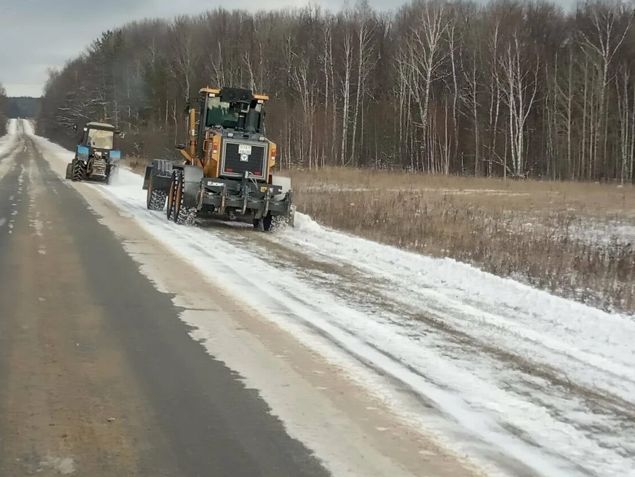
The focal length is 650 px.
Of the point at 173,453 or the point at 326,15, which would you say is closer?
the point at 173,453

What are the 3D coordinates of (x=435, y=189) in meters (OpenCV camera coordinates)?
(5.45, -2.29, 30.13)

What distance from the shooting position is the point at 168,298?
764 cm

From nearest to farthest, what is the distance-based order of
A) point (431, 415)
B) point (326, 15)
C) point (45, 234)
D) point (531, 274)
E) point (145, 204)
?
point (431, 415) < point (531, 274) < point (45, 234) < point (145, 204) < point (326, 15)

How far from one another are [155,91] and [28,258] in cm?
5450

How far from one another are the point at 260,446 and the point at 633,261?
29.6ft

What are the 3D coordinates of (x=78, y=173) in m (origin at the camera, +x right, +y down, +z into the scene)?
(-11.77, -3.19, 31.96)

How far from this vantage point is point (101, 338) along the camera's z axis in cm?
597

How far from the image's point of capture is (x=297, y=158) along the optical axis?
51714 mm

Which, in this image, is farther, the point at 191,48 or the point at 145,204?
the point at 191,48

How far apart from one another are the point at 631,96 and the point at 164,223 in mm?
37663

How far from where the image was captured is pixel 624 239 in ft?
47.4

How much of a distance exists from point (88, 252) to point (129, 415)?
22.4 ft

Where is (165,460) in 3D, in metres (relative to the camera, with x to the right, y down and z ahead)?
(-0.85, 1.24, 3.67)

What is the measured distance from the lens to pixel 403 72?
49980mm

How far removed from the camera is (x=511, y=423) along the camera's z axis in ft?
14.3

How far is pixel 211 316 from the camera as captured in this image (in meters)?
6.93

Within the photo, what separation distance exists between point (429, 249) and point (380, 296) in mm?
4486

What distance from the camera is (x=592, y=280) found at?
32.4ft

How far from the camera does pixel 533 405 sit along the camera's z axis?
4.75 metres

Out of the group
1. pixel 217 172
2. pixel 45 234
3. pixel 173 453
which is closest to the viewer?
pixel 173 453

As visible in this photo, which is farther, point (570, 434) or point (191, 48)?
point (191, 48)

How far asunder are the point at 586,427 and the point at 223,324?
11.7 feet
